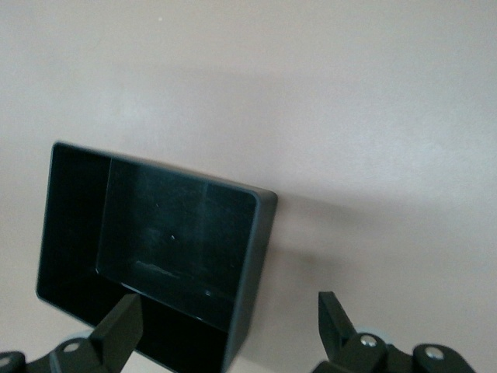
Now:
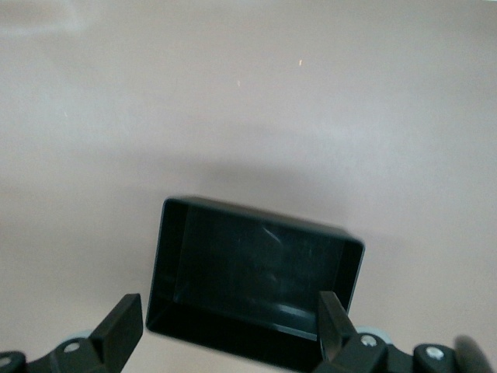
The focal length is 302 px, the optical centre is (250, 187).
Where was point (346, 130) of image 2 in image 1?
[276, 63]
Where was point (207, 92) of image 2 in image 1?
[129, 37]
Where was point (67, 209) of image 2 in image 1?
[14, 174]
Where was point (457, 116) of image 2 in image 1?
[429, 25]
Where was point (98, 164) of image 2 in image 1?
[37, 126]
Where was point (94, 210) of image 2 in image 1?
[34, 175]
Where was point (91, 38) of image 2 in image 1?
out of view
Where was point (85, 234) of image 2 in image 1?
[26, 200]
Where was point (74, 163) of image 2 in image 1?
[20, 126]
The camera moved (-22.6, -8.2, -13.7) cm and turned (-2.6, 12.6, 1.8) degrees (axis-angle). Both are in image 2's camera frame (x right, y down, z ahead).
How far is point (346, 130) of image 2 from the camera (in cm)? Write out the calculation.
Match in image 1: (276, 63)
Lens distortion: small
Without the rotation = (276, 63) rotated by (2.6, -12.6, -1.8) degrees = (205, 46)
Disparity in x = 205 - 346 = -141 px
Pixels from centre = 205 - 250 = -45 px
Depth = (focal length · move right - pixels from centre · move ahead) / disparity = (302 · (-22.6) - (-45) · (-13.7)) / (-141) = (-6825.2 - 616.5) / (-141) = -7441.7 / (-141) = 52.8 cm
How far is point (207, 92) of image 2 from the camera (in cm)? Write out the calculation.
Match in image 1: (129, 37)
Lens distortion: small
Without the rotation = (129, 37) rotated by (2.6, -12.6, -1.8) degrees = (32, 4)
Disparity in x = 32 - 207 = -175 px
Pixels from centre = 32 - 250 = -218 px
Depth = (focal length · move right - pixels from centre · move ahead) / disparity = (302 · (-22.6) - (-218) · (-13.7)) / (-175) = (-6825.2 - 2986.6) / (-175) = -9811.8 / (-175) = 56.1 cm
